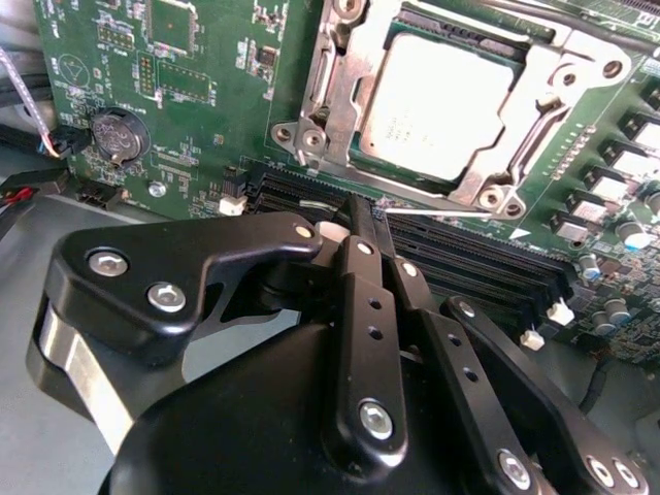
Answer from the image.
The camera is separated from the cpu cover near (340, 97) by 136 millimeters.
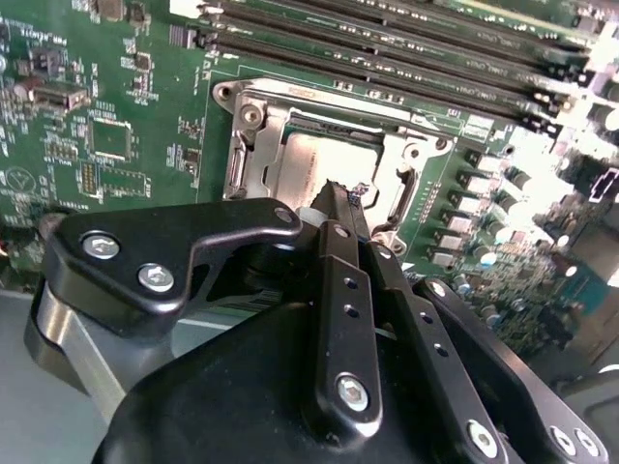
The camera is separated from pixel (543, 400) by 86 millimeters.
